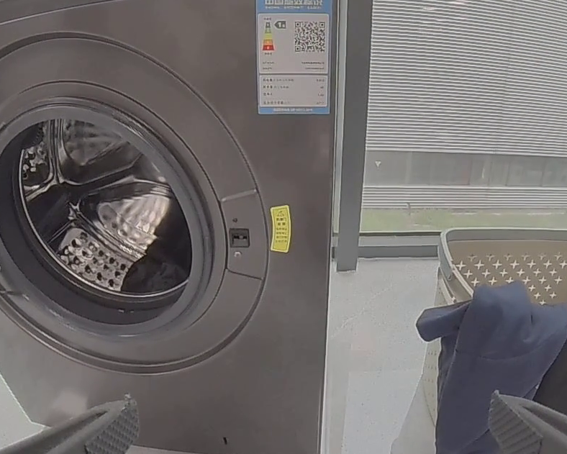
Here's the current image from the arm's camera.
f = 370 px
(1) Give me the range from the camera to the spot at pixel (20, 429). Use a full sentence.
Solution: Relative to the camera, the spot at pixel (20, 429) sits at a depth of 63.5 centimetres.
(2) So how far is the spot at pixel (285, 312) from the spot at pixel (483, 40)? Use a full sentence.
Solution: The actual distance between the spot at pixel (285, 312) and the spot at pixel (483, 40) is close to 105.0 centimetres.
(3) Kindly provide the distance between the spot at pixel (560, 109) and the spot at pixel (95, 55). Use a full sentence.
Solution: Measured point to point, the spot at pixel (560, 109) and the spot at pixel (95, 55) are 136.7 centimetres apart.
